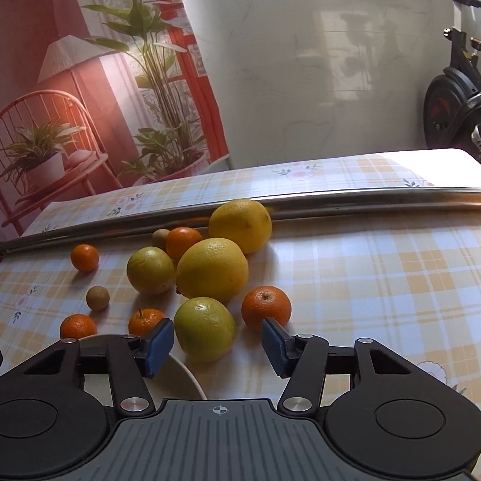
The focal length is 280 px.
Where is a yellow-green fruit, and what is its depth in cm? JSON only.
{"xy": [205, 328], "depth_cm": 18.4}
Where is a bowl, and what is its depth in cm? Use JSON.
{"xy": [186, 374], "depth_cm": 17.4}
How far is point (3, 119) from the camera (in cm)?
60.6
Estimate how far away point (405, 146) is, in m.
1.115
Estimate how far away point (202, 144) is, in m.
1.078
